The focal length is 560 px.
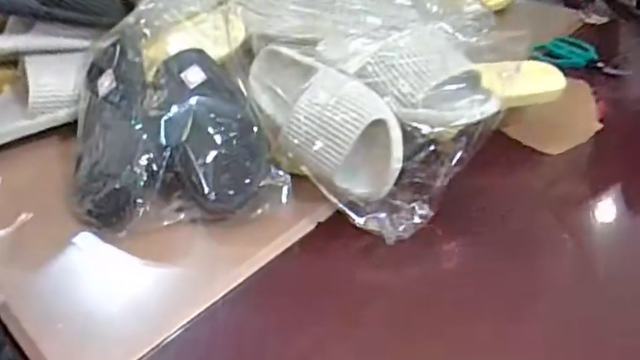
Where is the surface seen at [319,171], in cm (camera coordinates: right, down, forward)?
(0.0, -0.8, 58.2)

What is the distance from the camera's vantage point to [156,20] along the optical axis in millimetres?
715

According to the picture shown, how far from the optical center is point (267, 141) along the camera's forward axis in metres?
0.61

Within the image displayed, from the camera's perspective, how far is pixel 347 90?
588 millimetres

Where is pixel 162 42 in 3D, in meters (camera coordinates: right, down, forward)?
(-0.201, -0.175, 0.710)

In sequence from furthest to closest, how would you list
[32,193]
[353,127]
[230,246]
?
[32,193] > [230,246] > [353,127]

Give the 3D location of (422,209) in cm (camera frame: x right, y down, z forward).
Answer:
(10.9, 3.2, 59.3)

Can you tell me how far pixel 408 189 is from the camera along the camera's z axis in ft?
1.96

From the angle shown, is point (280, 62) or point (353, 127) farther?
point (280, 62)

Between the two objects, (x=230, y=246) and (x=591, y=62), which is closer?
(x=230, y=246)

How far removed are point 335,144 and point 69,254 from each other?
0.31 meters

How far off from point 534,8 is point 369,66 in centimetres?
53.8

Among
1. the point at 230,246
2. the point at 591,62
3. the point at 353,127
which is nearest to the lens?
the point at 353,127

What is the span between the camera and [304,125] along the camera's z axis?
580 mm

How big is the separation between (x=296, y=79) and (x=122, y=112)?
0.744 ft

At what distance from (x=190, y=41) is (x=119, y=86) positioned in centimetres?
10.7

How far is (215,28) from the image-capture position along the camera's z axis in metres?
0.73

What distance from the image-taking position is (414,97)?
0.58 metres

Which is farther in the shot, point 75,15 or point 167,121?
point 75,15

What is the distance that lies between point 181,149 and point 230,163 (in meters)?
0.05

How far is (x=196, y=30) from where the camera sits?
0.73 metres

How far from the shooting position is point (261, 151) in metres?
0.60

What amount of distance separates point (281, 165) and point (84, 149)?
10.42 inches
